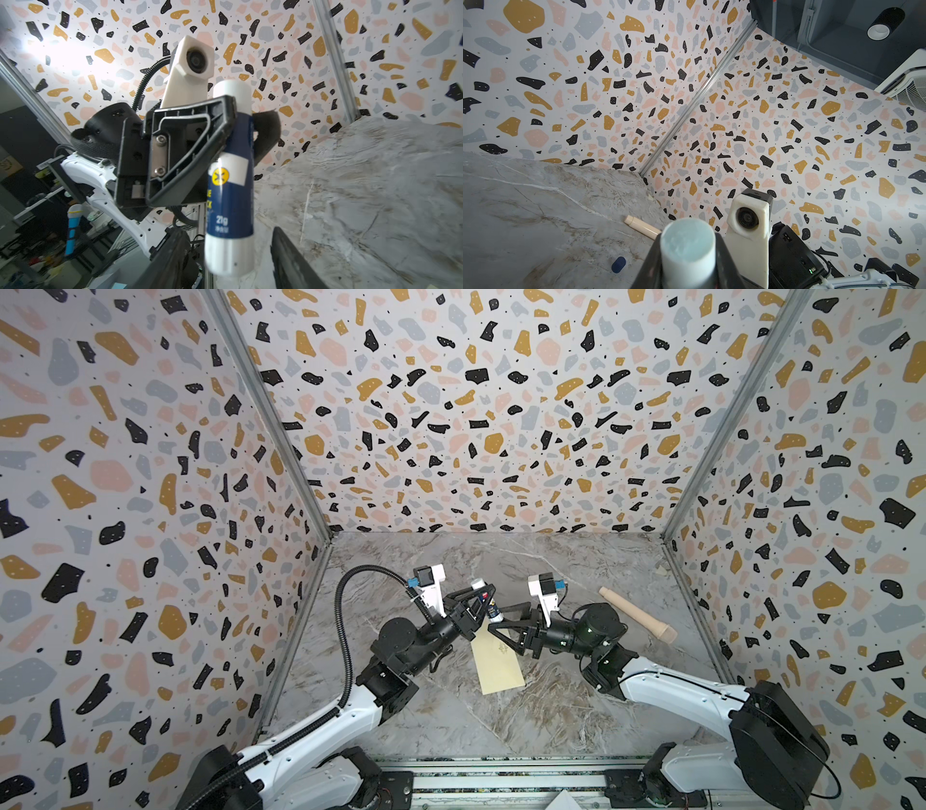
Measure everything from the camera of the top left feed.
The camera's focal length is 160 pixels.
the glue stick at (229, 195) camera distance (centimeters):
7.9
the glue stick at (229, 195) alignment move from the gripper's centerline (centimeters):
right: 0.2, then up: 3.1
